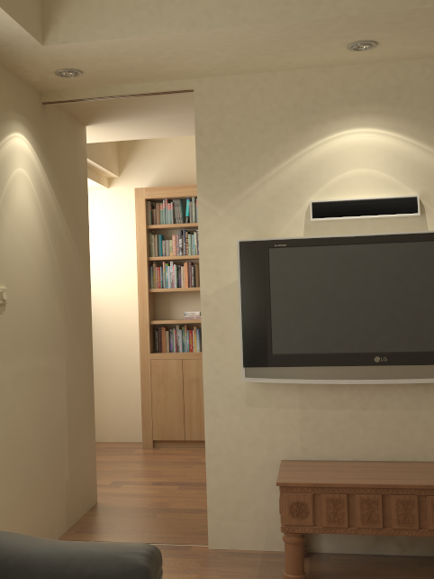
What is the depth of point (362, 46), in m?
3.91
